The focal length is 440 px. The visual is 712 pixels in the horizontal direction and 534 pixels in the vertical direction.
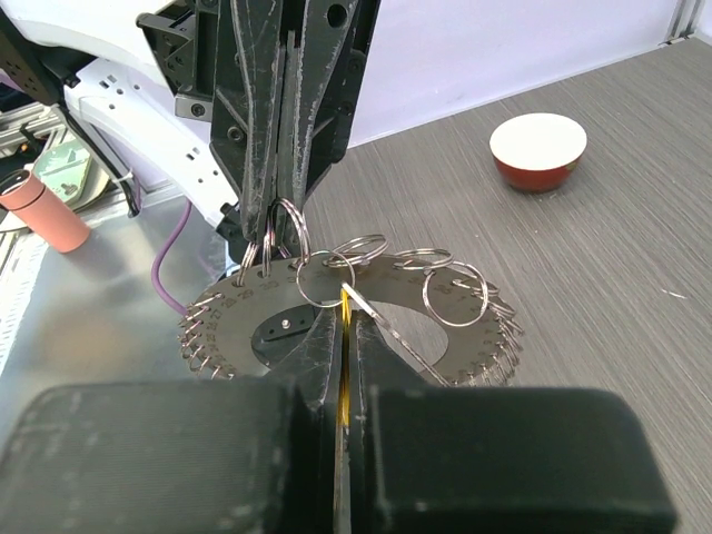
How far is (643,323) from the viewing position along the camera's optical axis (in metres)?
0.442

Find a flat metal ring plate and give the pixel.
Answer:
(395, 323)

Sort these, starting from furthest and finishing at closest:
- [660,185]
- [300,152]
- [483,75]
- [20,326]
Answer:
[483,75] → [20,326] → [660,185] → [300,152]

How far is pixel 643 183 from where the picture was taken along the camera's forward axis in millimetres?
551

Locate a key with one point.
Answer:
[346, 379]

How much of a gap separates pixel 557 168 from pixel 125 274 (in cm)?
63.0

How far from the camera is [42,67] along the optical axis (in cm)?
40.7

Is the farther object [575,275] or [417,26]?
[417,26]

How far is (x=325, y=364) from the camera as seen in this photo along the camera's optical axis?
0.092 m

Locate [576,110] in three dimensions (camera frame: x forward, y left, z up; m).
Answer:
(0.664, -0.337, 0.240)

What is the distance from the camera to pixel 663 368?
16.18 inches

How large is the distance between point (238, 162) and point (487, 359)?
0.128m

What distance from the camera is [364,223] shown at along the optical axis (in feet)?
2.038

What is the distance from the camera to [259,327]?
17.0 centimetres

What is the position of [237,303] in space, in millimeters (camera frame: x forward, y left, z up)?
(161, 44, -14)

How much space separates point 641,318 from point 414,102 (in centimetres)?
50.2

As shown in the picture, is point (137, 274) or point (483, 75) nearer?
point (137, 274)

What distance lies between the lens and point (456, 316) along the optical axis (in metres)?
0.168

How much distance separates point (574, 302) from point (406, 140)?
378 millimetres
